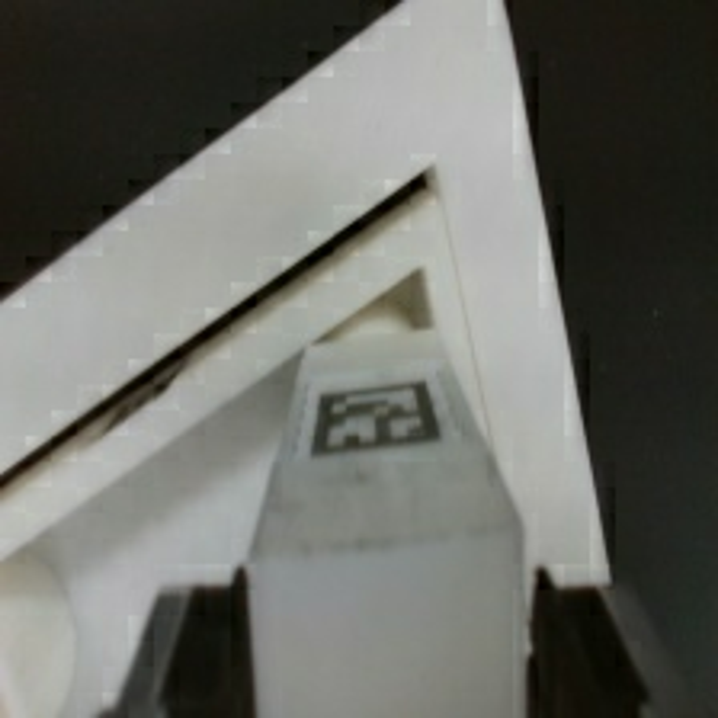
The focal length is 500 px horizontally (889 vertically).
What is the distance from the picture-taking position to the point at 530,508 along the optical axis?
0.12 metres

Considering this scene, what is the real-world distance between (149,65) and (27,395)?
0.06 meters

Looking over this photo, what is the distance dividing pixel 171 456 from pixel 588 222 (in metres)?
0.12

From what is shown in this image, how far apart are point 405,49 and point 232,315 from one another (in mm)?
52

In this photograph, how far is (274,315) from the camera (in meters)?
0.11

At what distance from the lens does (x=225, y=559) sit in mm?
151

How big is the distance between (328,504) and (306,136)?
0.06 meters

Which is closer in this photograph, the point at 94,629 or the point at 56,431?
the point at 56,431

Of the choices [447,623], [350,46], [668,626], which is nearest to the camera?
[447,623]

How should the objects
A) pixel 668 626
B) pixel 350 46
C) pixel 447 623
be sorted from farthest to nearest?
pixel 668 626
pixel 350 46
pixel 447 623

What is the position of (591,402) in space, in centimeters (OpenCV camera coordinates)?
(6.5, 0.8, 14.6)

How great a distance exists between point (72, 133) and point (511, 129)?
0.374ft

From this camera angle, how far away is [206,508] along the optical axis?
149mm

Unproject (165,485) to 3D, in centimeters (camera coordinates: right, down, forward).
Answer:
(-5.8, 2.2, 14.8)

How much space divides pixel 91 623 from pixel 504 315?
0.13 meters

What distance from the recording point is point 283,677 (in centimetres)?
6.0

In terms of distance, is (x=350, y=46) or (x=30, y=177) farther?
(x=30, y=177)

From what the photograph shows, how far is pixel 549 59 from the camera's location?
13.4 cm

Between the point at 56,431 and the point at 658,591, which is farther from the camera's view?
the point at 658,591

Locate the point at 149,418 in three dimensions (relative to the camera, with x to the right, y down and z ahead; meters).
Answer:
(-0.050, 0.008, 0.117)

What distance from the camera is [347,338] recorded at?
12.0 cm

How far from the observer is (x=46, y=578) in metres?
0.15

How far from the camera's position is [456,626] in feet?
0.20
